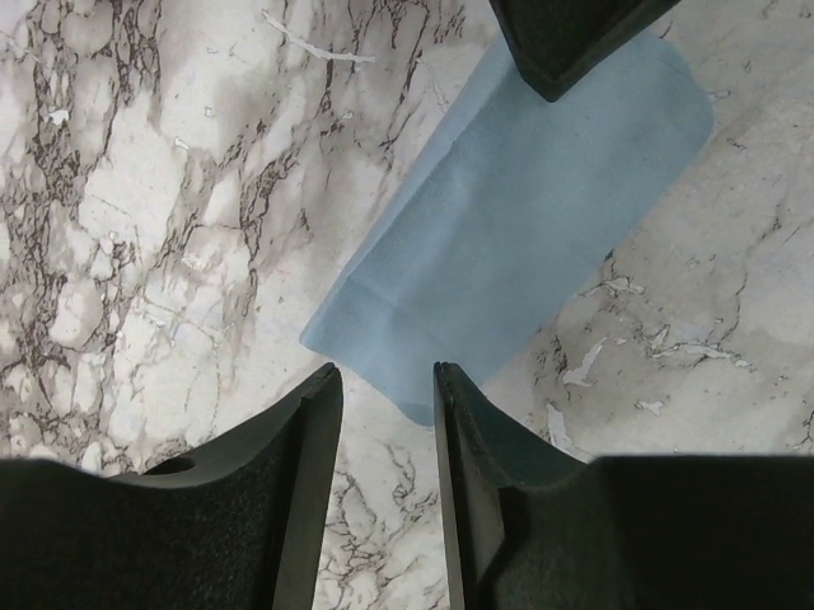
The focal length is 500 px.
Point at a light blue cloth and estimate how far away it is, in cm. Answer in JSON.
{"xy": [509, 216], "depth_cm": 16.4}
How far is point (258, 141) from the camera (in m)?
0.179
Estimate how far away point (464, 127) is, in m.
0.160
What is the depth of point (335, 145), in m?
0.173
